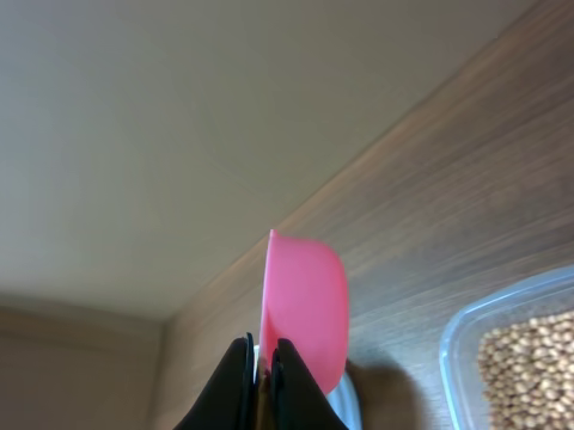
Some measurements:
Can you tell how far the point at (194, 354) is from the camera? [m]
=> Depth: 0.922 metres.
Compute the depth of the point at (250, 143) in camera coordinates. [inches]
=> Approximately 22.0 inches.
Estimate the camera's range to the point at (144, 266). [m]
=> About 0.871 metres.
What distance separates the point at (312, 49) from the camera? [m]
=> Roughly 0.437 metres.
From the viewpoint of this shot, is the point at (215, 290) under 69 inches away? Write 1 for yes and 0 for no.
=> 1
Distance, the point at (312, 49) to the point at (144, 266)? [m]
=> Looks like 0.640 metres.
